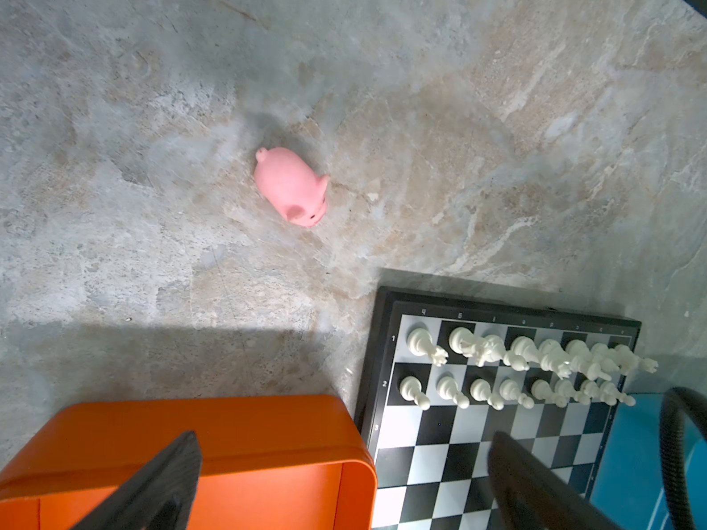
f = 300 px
### How far from the pink pig @ x=292, y=184 is the spot at x=401, y=187?
[A] 17.2 cm
[B] 35.3 cm
[C] 8.4 cm
C

### Which object, the spot at x=313, y=367 or the orange tray @ x=260, y=435, has more distance to the camera?
[A] the spot at x=313, y=367
[B] the orange tray @ x=260, y=435
A

### Could you tell me how far apart the orange tray @ x=260, y=435 and the spot at x=619, y=142 really are?
[A] 21.5 cm
[B] 12.8 cm
[C] 60.8 cm
[D] 36.1 cm
D

### Give the depth of the pink pig @ x=292, y=184 relative to the camera.
[A] 3.5 cm
[B] 35.5 cm
[C] 16.4 cm
[D] 7.6 cm
C

### Can you tell me whether the spot at x=619, y=142 or the spot at x=162, y=142 is closer to the camera?
[A] the spot at x=619, y=142
[B] the spot at x=162, y=142
B

### I need to know: is the spot at x=90, y=89 over 24 cm from the camera?
[A] No
[B] Yes
A

### Looking at this photo, is the spot at x=272, y=37 or the spot at x=653, y=27 farther from where the picture was taken?
[A] the spot at x=653, y=27
[B] the spot at x=272, y=37
A

